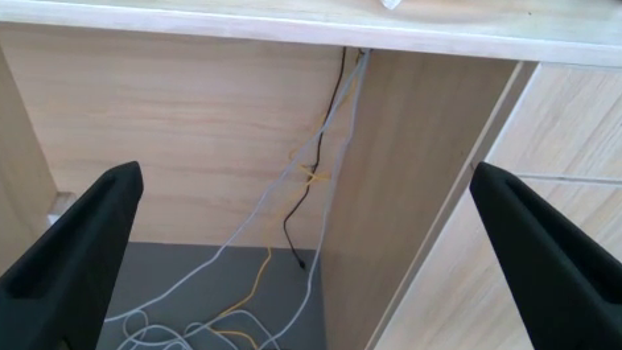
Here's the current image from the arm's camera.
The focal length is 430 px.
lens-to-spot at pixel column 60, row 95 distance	38.4 inches
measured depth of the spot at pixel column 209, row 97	39.2 inches
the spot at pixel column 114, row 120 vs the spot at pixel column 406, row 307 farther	the spot at pixel column 114, row 120
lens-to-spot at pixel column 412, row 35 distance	14.5 inches
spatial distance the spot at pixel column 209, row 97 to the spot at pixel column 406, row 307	24.2 inches
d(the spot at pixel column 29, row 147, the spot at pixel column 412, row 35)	38.9 inches
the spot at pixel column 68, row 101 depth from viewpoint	38.8 inches
